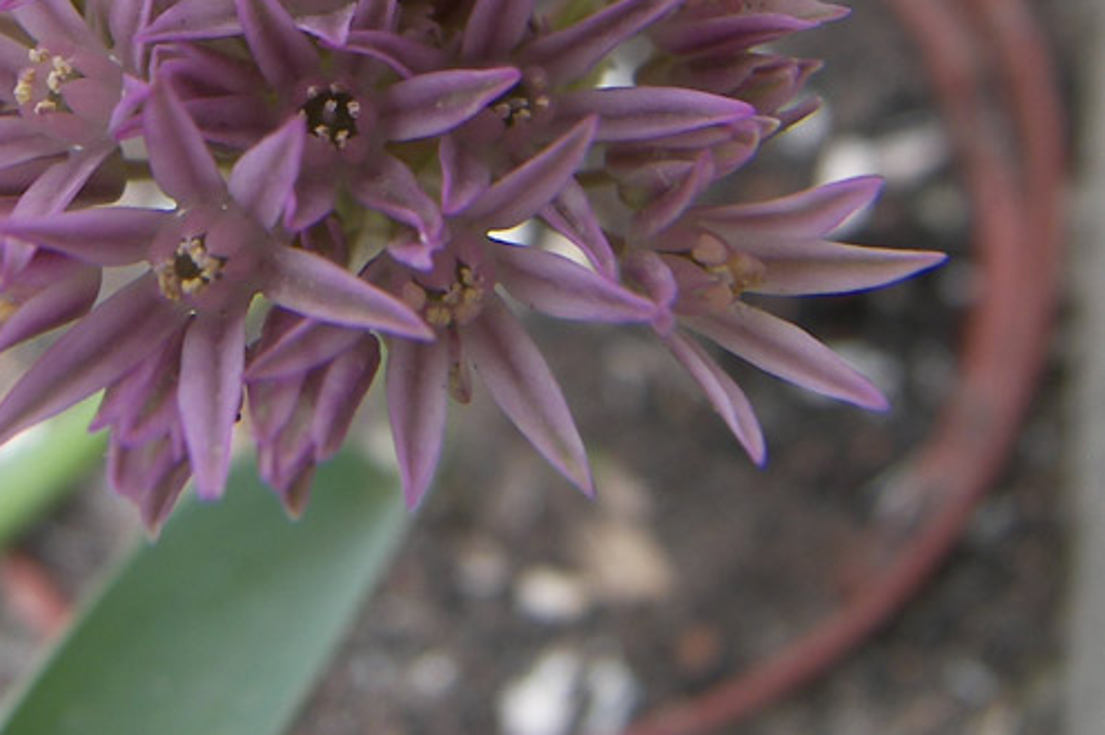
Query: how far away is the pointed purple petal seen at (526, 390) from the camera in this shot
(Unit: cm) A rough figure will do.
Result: 12 cm
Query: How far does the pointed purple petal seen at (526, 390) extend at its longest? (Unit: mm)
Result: 10 mm
